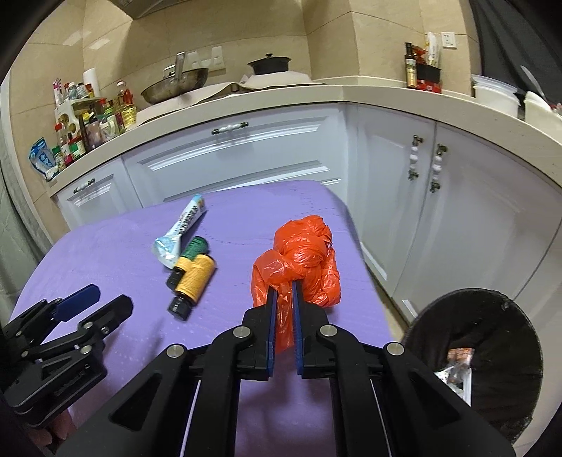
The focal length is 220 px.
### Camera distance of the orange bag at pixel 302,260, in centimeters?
About 12.4cm.

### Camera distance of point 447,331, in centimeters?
About 25.5cm.

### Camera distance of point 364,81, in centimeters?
About 65.0cm.

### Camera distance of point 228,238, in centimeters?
About 27.0cm.

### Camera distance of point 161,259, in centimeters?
About 22.9cm.

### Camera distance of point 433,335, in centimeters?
About 24.9cm.

